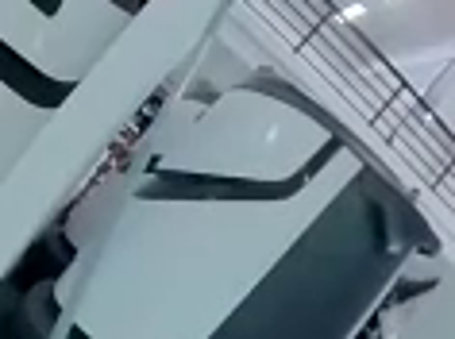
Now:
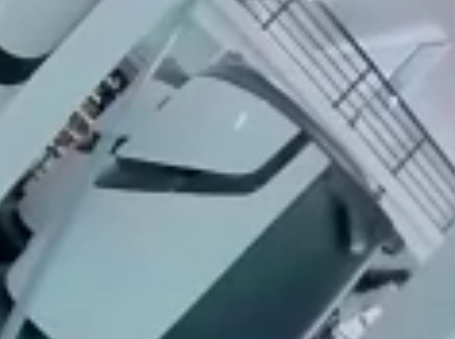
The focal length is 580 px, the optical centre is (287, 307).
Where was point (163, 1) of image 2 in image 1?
[194, 25]
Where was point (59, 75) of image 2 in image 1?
[95, 95]
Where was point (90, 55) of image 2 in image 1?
[124, 76]
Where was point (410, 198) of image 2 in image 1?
[449, 210]
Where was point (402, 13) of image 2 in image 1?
[432, 30]
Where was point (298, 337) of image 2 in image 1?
out of view
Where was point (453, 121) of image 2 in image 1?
out of view
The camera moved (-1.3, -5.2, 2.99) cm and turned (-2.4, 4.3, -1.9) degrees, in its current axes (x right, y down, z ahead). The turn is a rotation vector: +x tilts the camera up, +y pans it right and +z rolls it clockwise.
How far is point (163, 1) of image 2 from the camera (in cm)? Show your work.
Match in image 1: (194, 25)
Lens distortion: too large to triangulate
Depth by eye ≈ 94.2 cm
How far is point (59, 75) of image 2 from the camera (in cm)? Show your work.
Match in image 1: (95, 95)
Lens distortion: too large to triangulate
Depth by eye ≈ 92.3 cm
